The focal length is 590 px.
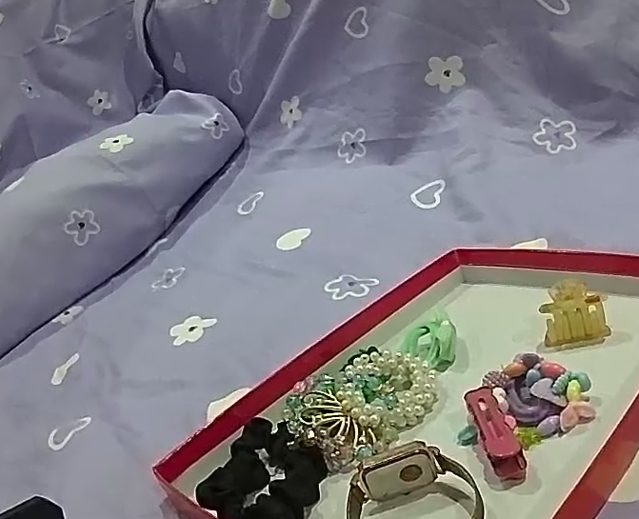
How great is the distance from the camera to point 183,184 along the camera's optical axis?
794mm

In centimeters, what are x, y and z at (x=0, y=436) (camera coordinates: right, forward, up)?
(-28.4, 44.2, -13.4)

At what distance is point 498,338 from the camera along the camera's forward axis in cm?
35.9

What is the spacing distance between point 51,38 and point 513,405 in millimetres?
938

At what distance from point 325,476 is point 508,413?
9.8 centimetres

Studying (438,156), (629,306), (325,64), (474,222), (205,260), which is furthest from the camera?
(325,64)

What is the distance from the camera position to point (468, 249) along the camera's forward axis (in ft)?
1.48

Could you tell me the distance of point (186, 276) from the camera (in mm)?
625

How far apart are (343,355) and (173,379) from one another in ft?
0.46

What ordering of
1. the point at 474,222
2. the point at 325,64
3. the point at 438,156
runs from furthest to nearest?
the point at 325,64, the point at 438,156, the point at 474,222

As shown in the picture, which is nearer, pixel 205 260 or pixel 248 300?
pixel 248 300

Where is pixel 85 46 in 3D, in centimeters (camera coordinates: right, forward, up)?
(-40.3, 91.0, 38.4)

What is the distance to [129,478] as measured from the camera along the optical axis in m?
0.33

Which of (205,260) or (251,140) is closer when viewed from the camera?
(205,260)

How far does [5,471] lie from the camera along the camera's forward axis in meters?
0.39

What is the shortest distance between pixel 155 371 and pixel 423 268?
23.4cm

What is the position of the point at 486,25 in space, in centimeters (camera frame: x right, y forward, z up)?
(16.4, 57.5, 25.8)

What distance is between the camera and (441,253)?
0.49 m

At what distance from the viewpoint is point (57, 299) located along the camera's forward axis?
656 millimetres

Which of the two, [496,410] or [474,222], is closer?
[496,410]

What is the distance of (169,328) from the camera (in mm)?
526

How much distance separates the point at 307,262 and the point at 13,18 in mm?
710

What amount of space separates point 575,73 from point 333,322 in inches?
13.69
